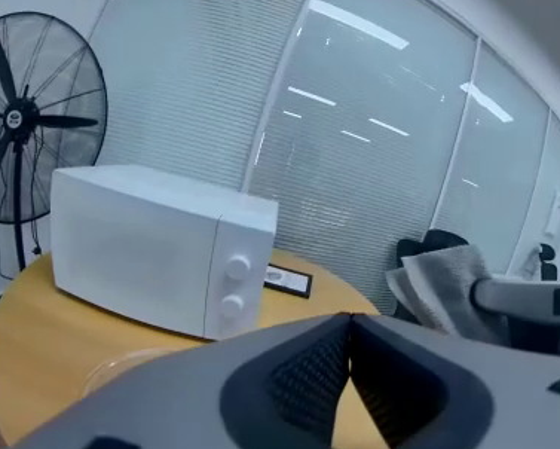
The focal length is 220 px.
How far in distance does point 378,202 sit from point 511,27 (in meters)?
1.793

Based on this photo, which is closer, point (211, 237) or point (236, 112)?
point (211, 237)

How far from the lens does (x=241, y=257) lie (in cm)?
38.3

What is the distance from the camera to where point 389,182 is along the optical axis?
3.444 feet

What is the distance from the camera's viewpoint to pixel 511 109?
0.889 meters

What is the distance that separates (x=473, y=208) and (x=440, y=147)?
0.502m

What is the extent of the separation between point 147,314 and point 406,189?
3.882ft

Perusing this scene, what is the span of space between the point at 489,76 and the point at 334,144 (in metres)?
1.196

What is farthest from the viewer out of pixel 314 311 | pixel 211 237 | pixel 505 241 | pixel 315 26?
pixel 505 241

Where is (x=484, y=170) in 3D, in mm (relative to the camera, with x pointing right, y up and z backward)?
(1295, 344, -1021)

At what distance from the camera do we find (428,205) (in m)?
1.087

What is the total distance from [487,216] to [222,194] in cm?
163.8

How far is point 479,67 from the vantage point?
83.3cm

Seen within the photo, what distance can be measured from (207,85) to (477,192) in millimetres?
1669

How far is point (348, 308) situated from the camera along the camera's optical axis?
66.3 centimetres

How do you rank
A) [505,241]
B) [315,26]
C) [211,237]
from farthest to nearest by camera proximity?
[505,241] → [315,26] → [211,237]

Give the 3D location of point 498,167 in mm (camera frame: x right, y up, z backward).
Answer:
(1442, 379, -1013)

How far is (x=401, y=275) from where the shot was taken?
175 millimetres

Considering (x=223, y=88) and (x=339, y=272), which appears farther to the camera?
(x=339, y=272)

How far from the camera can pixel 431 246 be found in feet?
3.362

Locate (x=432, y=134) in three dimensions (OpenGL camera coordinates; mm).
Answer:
(816, 499, -973)

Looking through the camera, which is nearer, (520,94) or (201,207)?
(201,207)

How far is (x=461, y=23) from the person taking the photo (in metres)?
0.749
